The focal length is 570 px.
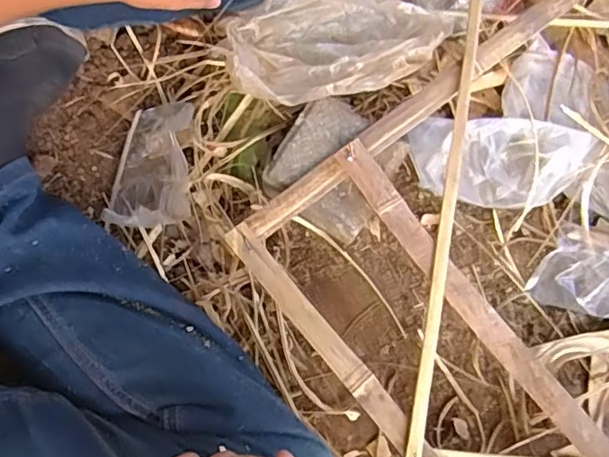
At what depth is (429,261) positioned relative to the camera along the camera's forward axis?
47.5cm

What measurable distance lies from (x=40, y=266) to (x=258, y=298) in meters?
0.187

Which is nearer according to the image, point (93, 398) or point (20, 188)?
point (93, 398)

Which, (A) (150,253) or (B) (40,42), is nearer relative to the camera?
(B) (40,42)

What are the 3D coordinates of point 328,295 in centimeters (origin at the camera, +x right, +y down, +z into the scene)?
(2.2, 6.2, 53.1)

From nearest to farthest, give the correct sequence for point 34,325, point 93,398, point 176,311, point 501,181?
point 93,398 → point 34,325 → point 176,311 → point 501,181

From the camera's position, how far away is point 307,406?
50.3cm

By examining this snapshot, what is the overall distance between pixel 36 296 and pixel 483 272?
395mm

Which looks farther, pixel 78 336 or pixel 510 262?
pixel 510 262

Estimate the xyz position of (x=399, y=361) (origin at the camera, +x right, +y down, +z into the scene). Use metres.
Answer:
(0.085, 0.118, 0.517)

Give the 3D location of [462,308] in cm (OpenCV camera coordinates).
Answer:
(12.9, 6.5, 47.5)

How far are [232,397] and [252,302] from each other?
0.400 feet

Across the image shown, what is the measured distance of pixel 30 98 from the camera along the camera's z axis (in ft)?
1.661

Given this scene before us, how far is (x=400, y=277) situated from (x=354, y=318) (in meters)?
0.058

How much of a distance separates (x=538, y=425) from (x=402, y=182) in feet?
0.809

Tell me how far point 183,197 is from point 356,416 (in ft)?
0.839

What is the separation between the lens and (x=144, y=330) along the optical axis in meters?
0.446

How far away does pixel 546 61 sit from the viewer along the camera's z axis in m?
0.582

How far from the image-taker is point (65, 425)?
37.9 cm

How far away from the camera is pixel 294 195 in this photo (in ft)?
1.585

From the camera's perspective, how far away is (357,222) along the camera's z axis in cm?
49.3

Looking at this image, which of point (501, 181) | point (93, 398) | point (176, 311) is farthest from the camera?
point (501, 181)

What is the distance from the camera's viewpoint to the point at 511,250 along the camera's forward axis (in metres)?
0.556
